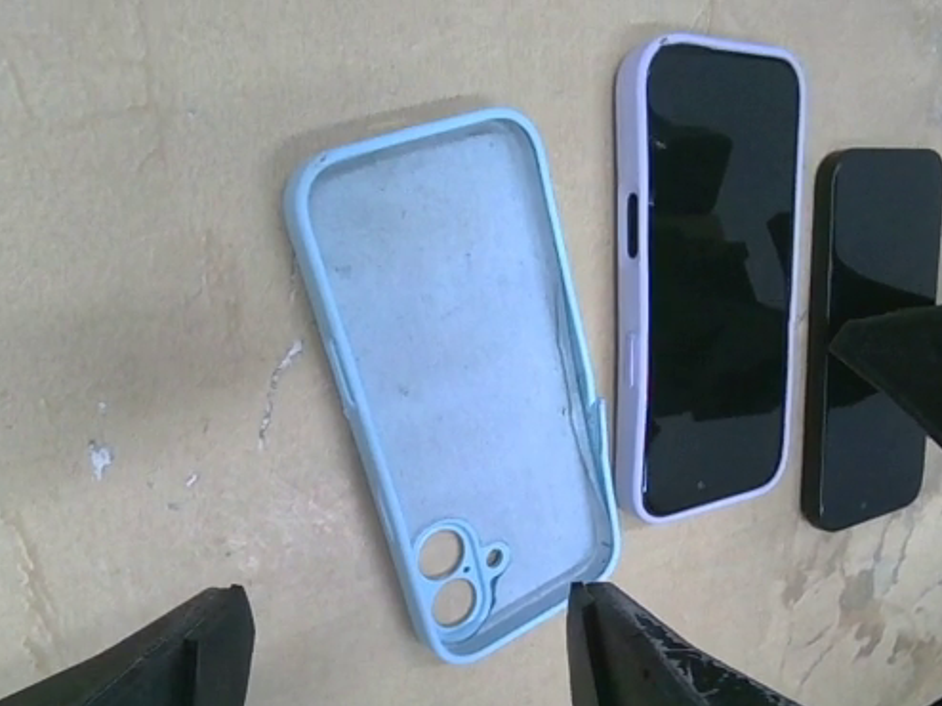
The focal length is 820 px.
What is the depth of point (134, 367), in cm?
19.6
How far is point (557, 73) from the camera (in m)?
0.237
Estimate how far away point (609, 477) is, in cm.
26.5
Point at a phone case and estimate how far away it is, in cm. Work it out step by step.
Position in the image: (422, 226)
Endpoints: (398, 133), (548, 618)
Size in the image = sqrt((548 - 398)^2 + (618 - 133)^2) = 508 px
Actual size ≈ 15.1 cm
Depth = focal length * actual size / size in the image = 820 * 15.1 / 508 = 24.4 cm
